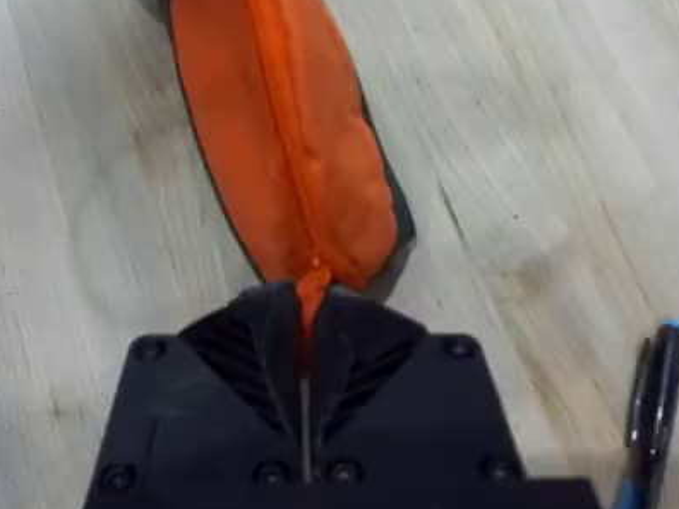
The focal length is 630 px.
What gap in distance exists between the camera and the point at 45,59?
33.8 centimetres

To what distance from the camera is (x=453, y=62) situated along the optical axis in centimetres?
32.1

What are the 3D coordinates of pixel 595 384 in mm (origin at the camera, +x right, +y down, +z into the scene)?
(111, 57, 281)

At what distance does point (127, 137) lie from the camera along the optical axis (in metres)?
0.32

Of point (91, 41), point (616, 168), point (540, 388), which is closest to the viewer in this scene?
point (540, 388)

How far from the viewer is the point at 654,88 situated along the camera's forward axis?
31.2 cm

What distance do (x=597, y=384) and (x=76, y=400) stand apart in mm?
239

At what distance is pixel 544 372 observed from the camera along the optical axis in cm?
28.4

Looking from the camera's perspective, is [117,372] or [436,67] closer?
[117,372]

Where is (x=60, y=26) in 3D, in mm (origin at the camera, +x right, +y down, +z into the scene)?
(-156, -128, 342)

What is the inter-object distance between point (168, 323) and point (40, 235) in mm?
85

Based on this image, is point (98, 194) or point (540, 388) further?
point (98, 194)

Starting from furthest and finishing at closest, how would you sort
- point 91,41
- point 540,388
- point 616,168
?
point 91,41 → point 616,168 → point 540,388

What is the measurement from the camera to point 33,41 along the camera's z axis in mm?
341

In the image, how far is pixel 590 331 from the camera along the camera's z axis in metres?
0.29

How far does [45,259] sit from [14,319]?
0.109 ft

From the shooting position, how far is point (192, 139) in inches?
12.64

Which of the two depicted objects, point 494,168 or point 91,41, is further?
point 91,41

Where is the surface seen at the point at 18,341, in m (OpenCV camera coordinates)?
(-0.160, 0.044, 0.302)

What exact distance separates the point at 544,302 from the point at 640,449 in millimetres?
71

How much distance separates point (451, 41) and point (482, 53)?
0.02m

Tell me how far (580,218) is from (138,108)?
9.00 inches

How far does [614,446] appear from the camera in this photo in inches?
10.83
